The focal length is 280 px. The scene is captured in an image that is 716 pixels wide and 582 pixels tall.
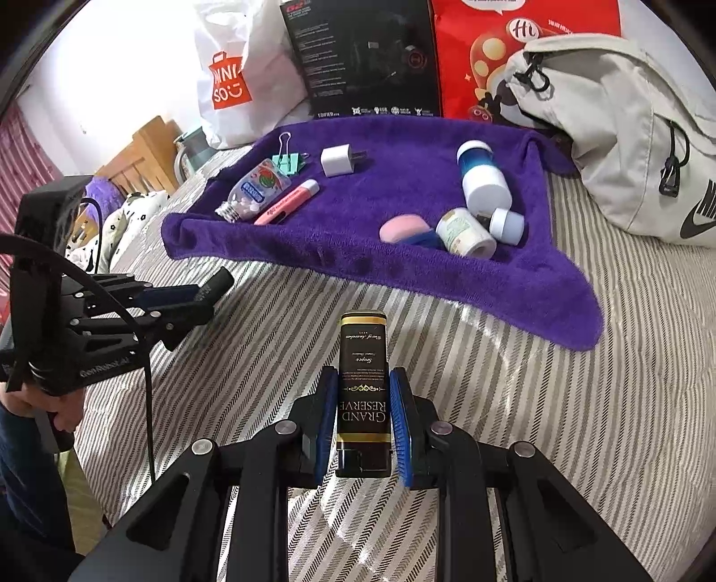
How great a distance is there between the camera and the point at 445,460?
6.7 centimetres

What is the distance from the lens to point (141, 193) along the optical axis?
99.4 cm

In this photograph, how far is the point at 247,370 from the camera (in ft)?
0.556

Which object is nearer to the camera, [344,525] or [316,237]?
[344,525]

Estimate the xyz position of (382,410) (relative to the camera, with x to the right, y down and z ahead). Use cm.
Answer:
(0.8, 4.5, 10.9)

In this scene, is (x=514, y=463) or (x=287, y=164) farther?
(x=287, y=164)

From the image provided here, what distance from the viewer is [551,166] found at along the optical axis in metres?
0.213

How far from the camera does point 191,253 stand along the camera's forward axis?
0.837 feet

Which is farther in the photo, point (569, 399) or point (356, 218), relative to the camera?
point (356, 218)

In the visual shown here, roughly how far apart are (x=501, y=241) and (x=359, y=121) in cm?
22.8

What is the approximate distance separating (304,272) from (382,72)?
1.002ft

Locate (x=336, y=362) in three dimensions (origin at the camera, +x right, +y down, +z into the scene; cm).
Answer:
(-1.6, 3.5, 16.1)

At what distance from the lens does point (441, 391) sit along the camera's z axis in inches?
5.50

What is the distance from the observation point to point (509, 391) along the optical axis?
0.429 feet

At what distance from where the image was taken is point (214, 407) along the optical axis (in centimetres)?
15.7

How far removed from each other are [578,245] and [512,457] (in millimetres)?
193

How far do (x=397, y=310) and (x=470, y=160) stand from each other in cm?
13.8
